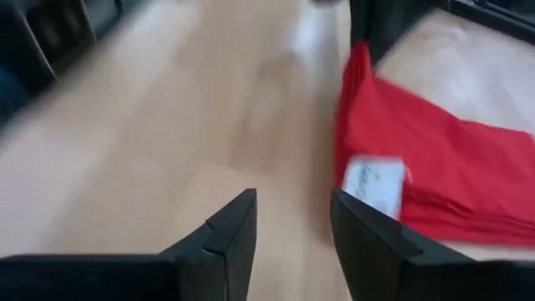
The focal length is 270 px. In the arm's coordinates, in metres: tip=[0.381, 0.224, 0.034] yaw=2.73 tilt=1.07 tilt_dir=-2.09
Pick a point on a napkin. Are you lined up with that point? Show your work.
Napkin: at (435, 167)
Going straight down, the gripper lands at: (272, 239)
Offset right in the image ≈ 0.127 m
Offset up in the image ≈ 0.065 m
Image right, in the arm's axes = (cos(yaw), sin(yaw)) = (cos(2.73), sin(2.73)) = (-0.916, 0.400)
Image up, in the arm's axes = (-sin(yaw), cos(yaw)) = (-0.400, -0.916)
Move = offset right × image right + offset up × image up = 0.127 × (-0.916, 0.400) + 0.065 × (-0.400, -0.916) = (-0.142, -0.009) m
New position = tip + move = (0.381, 0.224) + (-0.142, -0.009) = (0.239, 0.215) m
Distance to move = √((-0.142)² + (-0.009)²) = 0.142 m
Lined up (within 0.02 m)? 0.142 ≥ 0.02, so no
